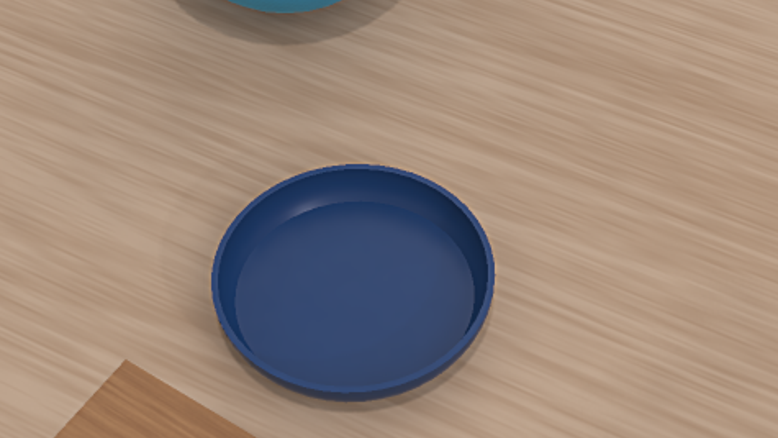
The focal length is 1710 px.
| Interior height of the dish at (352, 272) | 8 mm |
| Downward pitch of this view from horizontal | 51 deg |
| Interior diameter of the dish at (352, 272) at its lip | 56 mm |
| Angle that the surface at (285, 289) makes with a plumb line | 90 deg |
